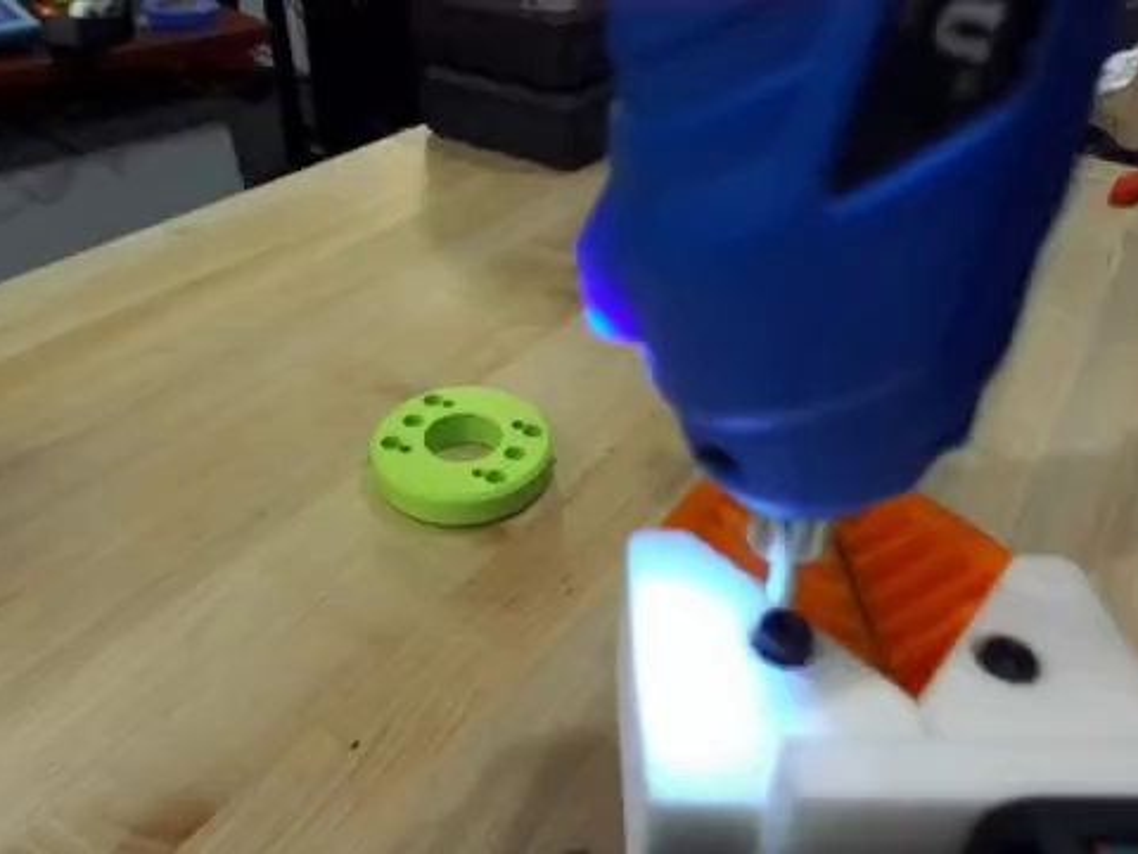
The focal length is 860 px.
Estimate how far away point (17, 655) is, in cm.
33.7
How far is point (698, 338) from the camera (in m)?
0.109
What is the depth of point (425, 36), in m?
0.757
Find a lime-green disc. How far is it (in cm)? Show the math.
Position in the image: (461, 447)
Opposite edges: (371, 456), (551, 456)
Apparent span = 551 - 371 = 180 px
Real span ≈ 8.6 cm
Distance = focal length · real span / apparent span = 860 · 8.6 / 180 = 41.1 cm
